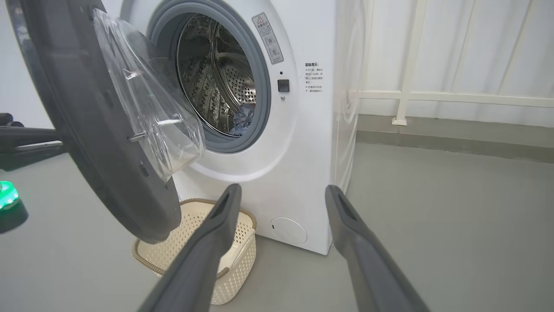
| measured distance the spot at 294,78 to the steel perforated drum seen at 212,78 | 0.440 m |
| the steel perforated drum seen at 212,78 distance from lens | 0.702 m |
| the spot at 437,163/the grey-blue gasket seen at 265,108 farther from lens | The spot at 437,163 |
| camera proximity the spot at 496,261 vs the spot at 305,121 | The spot at 305,121 |
